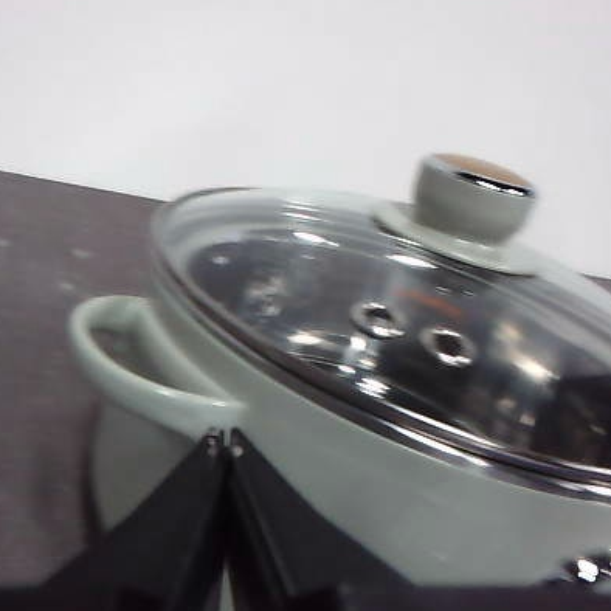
The lid knob appears at a camera distance of 261 millimetres.
Side to side, the width of the lid knob is about 43 millimetres.
